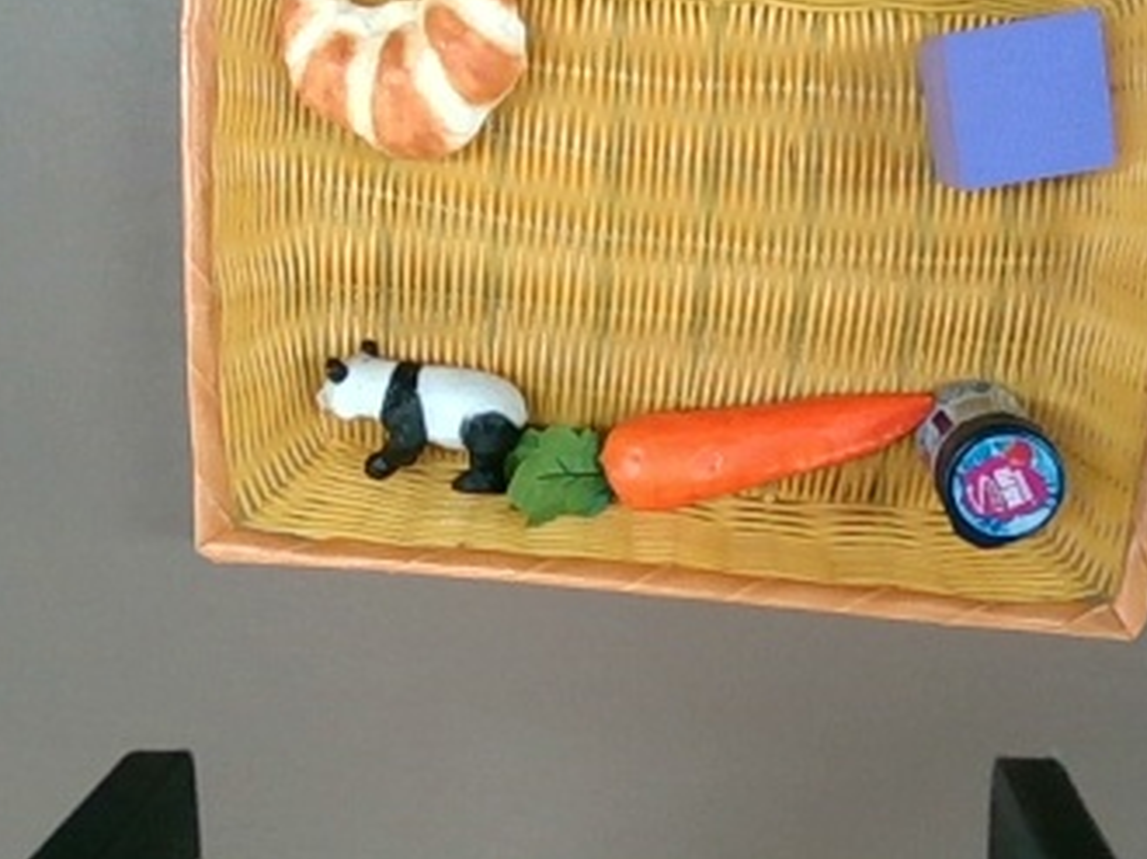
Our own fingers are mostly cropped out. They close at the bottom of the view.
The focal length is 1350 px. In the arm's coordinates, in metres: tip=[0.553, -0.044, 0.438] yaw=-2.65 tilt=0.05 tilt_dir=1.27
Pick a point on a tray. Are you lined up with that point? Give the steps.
Tray: at (1138, 526)
Where the gripper would land: (688, 349)
Offset right in the image ~ 0.179 m
Offset up in the image ~ -0.065 m
Image right, in the arm's axes = (cos(yaw), sin(yaw)) = (cos(-2.65), sin(-2.65)) = (-0.882, -0.472)
Image up, in the arm's axes = (-sin(yaw), cos(yaw)) = (0.472, -0.882)
Move = offset right * image right + offset up * image up = 0.179 * (-0.882, -0.472) + (-0.065) * (0.472, -0.882) = (-0.189, -0.027) m
Goal = tip + move = (0.553, -0.044) + (-0.189, -0.027) = (0.364, -0.071) m
Distance to move = sqrt((-0.189)**2 + (-0.027)**2) = 0.191 m
Lined up (within 0.02 m)? 0.191 >= 0.02, so no
